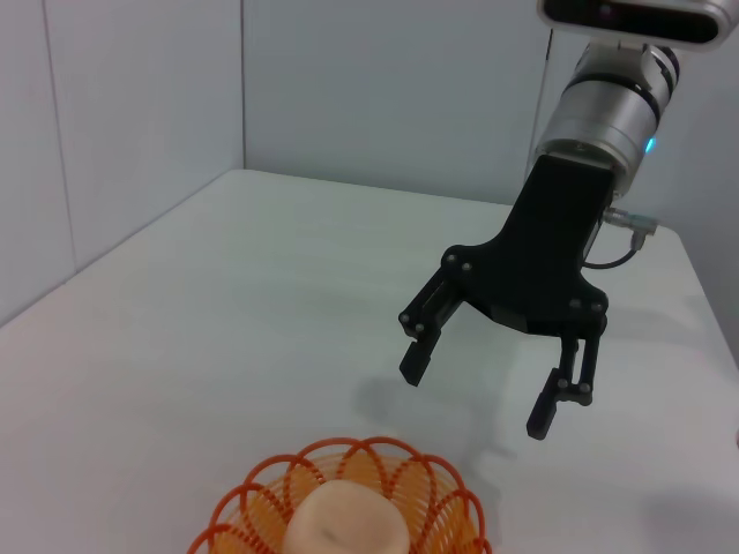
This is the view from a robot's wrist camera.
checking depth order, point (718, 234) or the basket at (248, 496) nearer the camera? the basket at (248, 496)
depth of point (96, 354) approx. 21.1 inches
